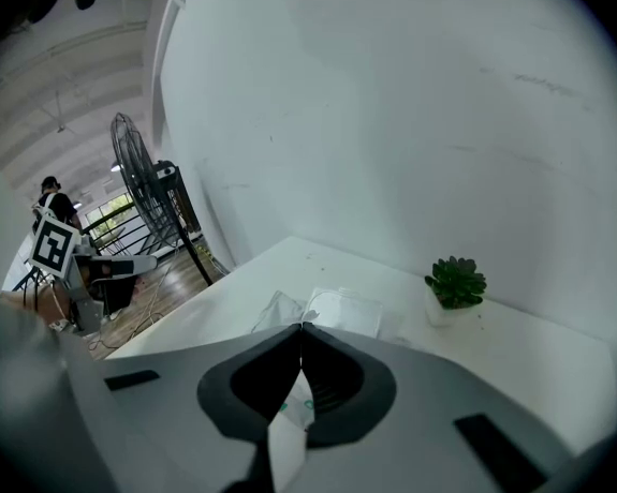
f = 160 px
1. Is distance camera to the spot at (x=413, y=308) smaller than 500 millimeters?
Yes.
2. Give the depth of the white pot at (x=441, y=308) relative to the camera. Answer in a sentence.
The distance from the camera to the white pot at (x=441, y=308) is 146 millimeters.
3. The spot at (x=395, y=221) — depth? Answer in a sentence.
The spot at (x=395, y=221) has a depth from the camera of 238 millimeters.
